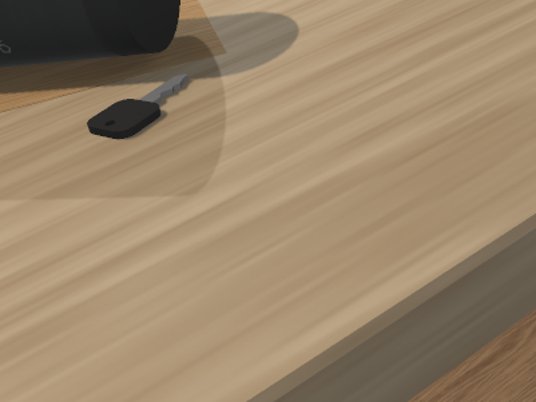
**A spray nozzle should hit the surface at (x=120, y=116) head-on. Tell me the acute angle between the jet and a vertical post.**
1°

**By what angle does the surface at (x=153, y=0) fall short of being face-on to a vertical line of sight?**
90°

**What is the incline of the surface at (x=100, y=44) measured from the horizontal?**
53°

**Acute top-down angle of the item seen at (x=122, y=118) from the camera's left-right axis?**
55°

